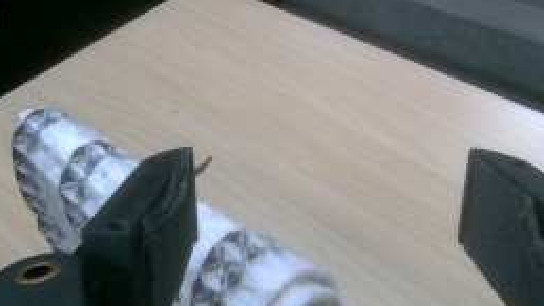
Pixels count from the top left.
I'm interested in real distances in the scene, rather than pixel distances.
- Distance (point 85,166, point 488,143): 0.35 metres
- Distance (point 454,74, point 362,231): 1.17 metres
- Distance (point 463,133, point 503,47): 1.21 metres
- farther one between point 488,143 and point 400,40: Point 400,40
